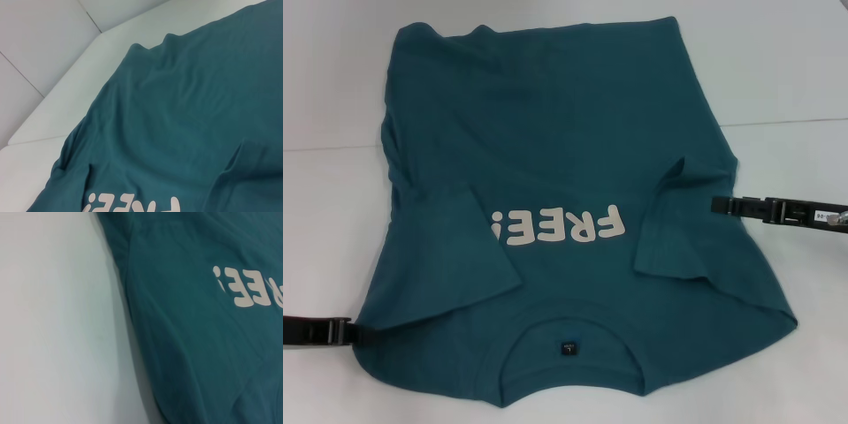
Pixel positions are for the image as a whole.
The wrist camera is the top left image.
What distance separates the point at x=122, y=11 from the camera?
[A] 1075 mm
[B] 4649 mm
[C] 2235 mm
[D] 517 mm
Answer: A
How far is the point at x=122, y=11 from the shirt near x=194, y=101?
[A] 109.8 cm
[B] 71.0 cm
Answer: B
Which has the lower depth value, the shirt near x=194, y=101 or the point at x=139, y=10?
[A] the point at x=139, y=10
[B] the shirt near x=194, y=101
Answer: B
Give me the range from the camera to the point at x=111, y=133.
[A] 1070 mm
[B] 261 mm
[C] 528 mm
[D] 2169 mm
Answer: C
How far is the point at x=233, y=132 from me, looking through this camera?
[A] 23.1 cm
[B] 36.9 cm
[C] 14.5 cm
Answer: B
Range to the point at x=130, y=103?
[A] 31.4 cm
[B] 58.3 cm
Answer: B
